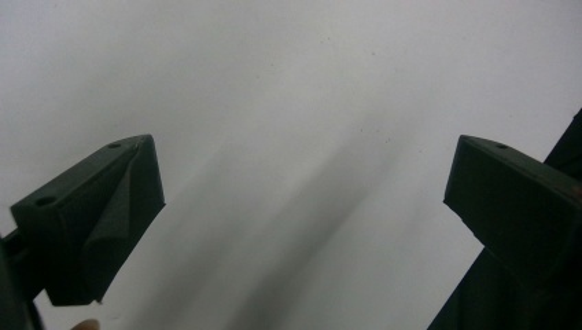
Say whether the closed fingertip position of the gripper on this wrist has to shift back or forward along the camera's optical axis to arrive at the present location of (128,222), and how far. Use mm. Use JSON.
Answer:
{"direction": "back", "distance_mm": 35}

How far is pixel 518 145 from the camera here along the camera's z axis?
0.479ft

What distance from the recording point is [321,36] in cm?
12.8

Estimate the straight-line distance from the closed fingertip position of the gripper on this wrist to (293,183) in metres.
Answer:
0.023

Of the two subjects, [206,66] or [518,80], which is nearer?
[206,66]

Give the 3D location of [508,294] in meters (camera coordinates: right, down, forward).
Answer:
(0.106, 0.063, 0.144)

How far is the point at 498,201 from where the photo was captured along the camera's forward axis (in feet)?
0.240

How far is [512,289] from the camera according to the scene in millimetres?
145

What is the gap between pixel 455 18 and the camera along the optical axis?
13.9 centimetres

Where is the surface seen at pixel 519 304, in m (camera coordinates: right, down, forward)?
(0.112, 0.068, 0.145)

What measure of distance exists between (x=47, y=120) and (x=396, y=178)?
14.2 centimetres

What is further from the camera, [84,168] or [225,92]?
[225,92]

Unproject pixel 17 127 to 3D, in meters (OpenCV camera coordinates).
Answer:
(-0.100, -0.014, 0.108)

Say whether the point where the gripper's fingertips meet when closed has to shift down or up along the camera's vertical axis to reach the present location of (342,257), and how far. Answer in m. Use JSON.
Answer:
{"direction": "down", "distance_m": 0.045}

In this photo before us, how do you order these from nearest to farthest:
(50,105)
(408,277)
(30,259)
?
(30,259) → (50,105) → (408,277)

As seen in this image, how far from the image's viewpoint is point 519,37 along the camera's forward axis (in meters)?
0.146

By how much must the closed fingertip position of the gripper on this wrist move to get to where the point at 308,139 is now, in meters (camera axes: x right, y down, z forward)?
(0.003, -0.006, 0.020)

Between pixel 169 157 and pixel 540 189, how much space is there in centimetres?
11.5

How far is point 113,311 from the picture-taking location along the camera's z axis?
0.114 m

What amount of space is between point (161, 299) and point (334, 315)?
73 mm

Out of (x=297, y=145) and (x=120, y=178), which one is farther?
(x=297, y=145)

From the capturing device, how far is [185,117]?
11.8 centimetres

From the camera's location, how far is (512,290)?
0.474 ft

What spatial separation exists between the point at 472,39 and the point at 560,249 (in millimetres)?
117

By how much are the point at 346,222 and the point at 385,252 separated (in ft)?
0.076

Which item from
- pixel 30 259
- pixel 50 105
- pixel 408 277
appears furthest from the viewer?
pixel 408 277

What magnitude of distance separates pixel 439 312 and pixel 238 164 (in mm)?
116
